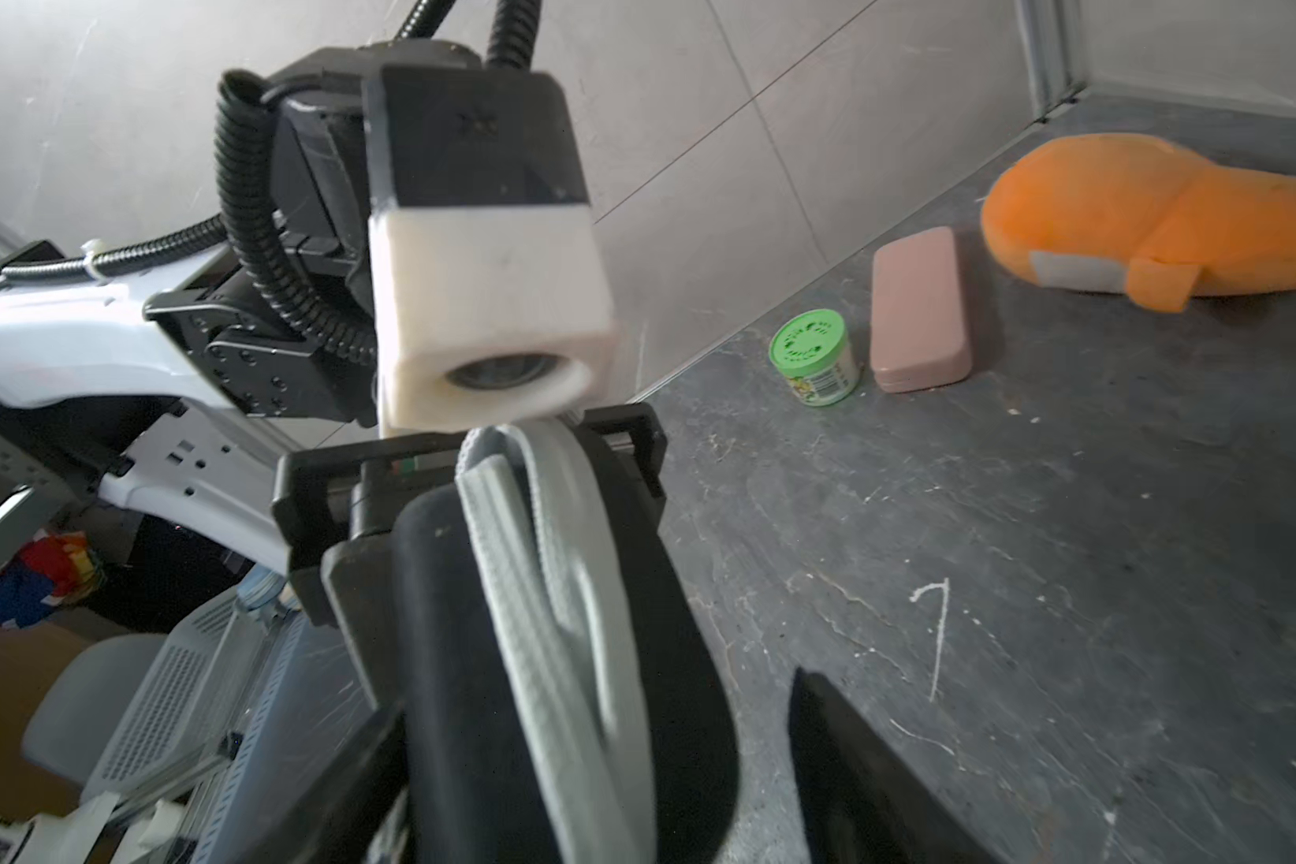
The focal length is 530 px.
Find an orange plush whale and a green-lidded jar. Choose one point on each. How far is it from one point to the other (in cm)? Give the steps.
Orange plush whale: pixel (1163, 219), depth ≈ 31.8 cm
Green-lidded jar: pixel (813, 353), depth ≈ 45.0 cm
Gap in the image plane ≈ 17.6 cm
Depth gap = 45.0 - 31.8 = 13.2 cm
Straight-line distance = sqrt(gap in the image plane^2 + depth gap^2) = sqrt(17.6^2 + 13.2^2) = 22.0 cm
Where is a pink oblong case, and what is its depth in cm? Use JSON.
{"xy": [919, 310], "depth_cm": 43.7}
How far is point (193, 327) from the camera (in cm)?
20.7
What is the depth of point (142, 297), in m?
0.217
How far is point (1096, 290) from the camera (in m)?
0.354
